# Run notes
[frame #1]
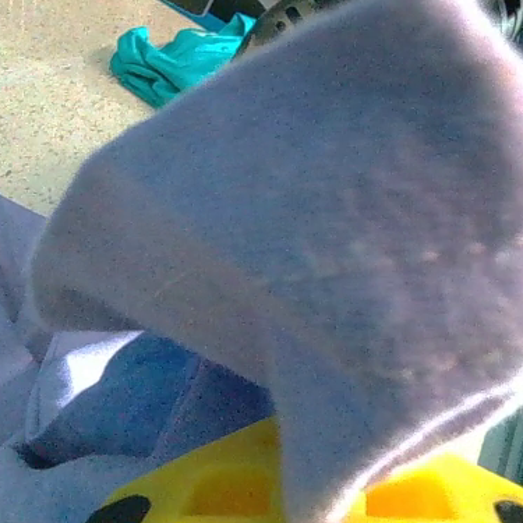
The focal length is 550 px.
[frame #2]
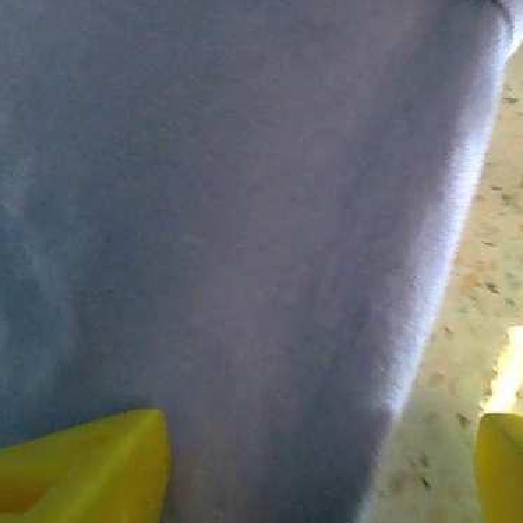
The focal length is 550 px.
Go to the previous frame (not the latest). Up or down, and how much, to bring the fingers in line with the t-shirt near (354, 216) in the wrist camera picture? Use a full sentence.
In gripper coordinates, the vertical delta from the gripper's pointing axis to the t-shirt near (354, 216) is 0.050 m up.

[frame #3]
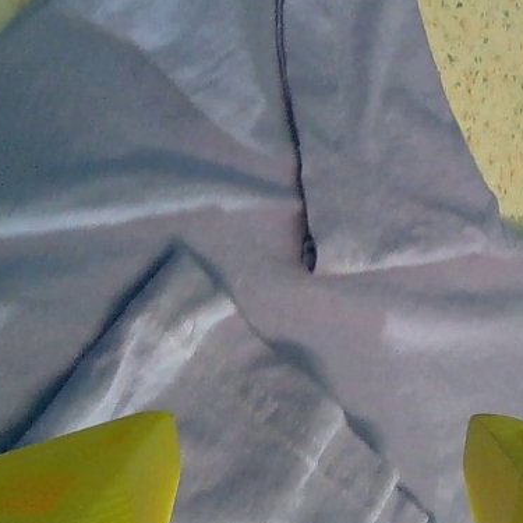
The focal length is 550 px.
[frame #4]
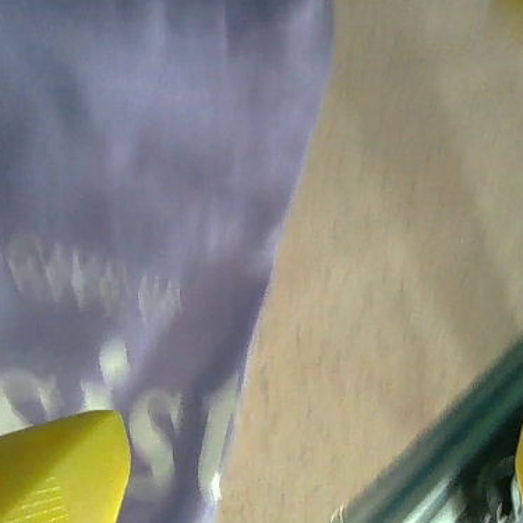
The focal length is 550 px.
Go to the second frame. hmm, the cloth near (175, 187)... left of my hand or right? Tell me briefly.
The cloth near (175, 187) is positioned to the gripper's left.

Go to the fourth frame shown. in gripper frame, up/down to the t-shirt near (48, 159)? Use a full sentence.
Relative to where the jaws point in the wrist view, the t-shirt near (48, 159) is 0.014 m up.

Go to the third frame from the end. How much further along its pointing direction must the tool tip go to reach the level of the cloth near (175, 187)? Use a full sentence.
The cloth near (175, 187) lies ahead of the gripper tips, along the gripper axis, by 0.031 m.

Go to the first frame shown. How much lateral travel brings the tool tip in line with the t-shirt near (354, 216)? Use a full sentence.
The lateral move that lines the hand up with the t-shirt near (354, 216) is 0.003 m to the right.

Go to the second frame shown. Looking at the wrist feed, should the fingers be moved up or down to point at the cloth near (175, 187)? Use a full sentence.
To face the cloth near (175, 187) head-on, the arm should shift in its camera frame up.

